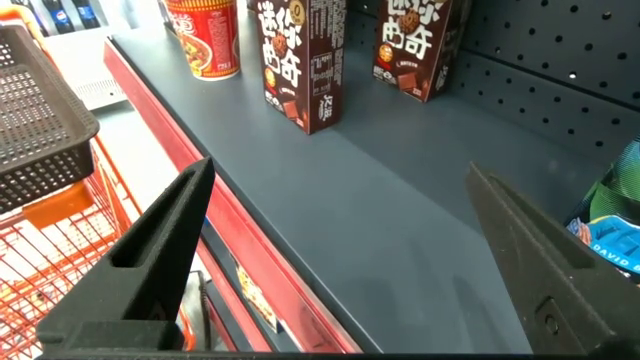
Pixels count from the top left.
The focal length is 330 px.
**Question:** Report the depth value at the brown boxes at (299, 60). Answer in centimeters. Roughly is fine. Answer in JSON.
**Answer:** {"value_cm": 28}

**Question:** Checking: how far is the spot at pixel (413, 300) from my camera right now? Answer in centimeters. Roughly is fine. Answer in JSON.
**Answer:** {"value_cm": 20}

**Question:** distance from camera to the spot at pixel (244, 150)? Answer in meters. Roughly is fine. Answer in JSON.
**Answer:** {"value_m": 0.30}

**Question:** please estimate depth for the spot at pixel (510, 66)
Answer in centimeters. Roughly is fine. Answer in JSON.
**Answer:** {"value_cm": 35}

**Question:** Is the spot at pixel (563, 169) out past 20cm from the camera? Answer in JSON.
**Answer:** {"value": true}

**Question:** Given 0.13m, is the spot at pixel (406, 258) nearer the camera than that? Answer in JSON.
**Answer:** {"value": false}

